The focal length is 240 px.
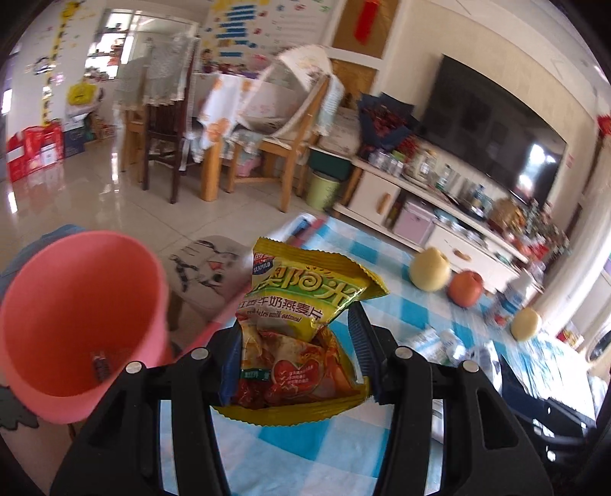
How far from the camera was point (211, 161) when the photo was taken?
1.216 meters

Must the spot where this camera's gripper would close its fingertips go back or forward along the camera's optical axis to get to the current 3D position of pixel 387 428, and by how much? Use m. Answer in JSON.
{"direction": "forward", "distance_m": 0.040}

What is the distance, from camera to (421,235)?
133.4 cm

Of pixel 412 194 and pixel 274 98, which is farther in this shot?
pixel 412 194

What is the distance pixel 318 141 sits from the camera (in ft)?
4.974

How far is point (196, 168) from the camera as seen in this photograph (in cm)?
164.5

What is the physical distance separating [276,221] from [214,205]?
395 mm

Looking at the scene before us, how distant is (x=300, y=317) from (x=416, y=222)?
1.425 m

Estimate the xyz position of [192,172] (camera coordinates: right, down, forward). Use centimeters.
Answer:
(-86.3, -60.6, 164.2)

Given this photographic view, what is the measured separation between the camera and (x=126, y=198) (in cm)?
115.8

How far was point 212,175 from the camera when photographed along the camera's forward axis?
1.275 metres

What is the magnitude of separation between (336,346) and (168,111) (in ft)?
4.463

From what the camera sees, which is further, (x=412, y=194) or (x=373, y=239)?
(x=412, y=194)

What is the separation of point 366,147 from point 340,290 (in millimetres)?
1506

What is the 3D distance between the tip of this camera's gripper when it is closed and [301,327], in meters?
0.042

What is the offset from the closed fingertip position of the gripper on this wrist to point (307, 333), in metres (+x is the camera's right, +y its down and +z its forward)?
(0.002, -0.002, -0.044)

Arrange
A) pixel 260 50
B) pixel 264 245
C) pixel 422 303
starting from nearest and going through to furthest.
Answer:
pixel 264 245 < pixel 422 303 < pixel 260 50

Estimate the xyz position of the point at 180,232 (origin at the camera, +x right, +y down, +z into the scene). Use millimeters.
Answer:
(-603, -81, 1053)

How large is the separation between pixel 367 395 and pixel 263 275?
7.3cm

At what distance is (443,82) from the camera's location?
105.8 centimetres

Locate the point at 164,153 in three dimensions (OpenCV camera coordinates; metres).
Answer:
(-0.846, -0.587, 1.178)

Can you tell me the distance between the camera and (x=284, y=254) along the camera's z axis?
12.1cm

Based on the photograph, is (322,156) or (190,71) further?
(322,156)

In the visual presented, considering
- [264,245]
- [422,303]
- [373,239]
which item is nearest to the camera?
[264,245]

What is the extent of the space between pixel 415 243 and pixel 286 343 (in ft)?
4.884

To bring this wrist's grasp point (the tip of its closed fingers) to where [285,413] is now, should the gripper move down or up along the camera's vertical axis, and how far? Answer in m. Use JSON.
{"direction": "down", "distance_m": 0.023}

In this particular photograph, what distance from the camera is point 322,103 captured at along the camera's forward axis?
109.7 centimetres
